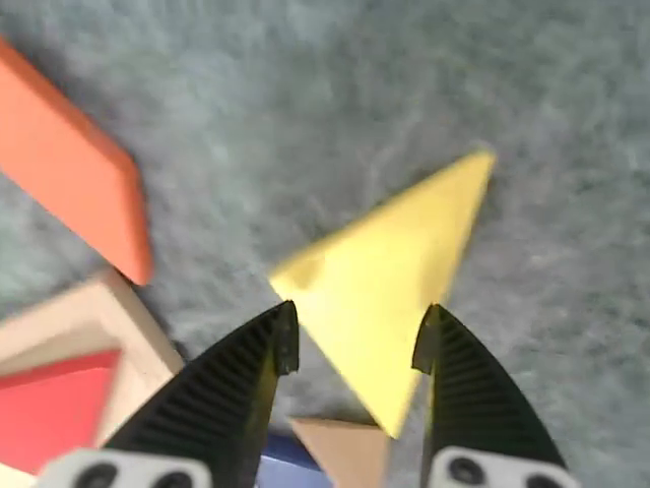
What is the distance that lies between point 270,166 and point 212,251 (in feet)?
0.109

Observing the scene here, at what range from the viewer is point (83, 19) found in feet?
0.381

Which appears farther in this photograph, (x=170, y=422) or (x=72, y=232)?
(x=72, y=232)

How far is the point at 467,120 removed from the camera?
12.0 cm

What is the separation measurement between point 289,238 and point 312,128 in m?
0.033

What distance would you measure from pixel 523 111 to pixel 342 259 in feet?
0.202

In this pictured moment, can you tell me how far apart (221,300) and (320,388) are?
0.047m

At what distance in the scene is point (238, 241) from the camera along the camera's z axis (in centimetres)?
13.9

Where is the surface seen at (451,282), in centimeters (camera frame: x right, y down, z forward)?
(4.0, 1.3, 14.0)

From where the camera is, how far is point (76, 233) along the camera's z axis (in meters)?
0.142

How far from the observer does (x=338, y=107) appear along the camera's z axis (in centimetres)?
12.1

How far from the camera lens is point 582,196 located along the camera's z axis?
127mm

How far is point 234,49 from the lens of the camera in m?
0.117

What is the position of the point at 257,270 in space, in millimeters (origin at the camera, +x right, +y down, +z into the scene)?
(-19, 10, 143)

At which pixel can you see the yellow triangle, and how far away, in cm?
(391, 286), 13.7 cm

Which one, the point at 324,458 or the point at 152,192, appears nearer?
the point at 152,192

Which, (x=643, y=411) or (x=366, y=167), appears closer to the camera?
(x=366, y=167)

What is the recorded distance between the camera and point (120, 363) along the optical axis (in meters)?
0.152
